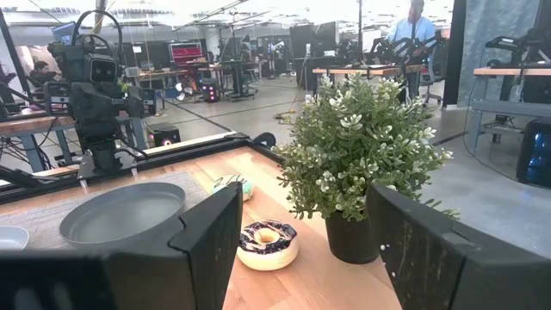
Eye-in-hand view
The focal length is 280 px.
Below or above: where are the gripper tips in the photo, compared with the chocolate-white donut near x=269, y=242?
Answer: above
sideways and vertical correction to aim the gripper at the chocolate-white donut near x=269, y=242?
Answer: 1.9 cm left, 17.7 cm down
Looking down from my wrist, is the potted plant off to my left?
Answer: no
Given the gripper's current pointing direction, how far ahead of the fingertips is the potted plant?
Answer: 16.1 cm
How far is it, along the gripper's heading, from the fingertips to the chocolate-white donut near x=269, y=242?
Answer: 19.8 cm
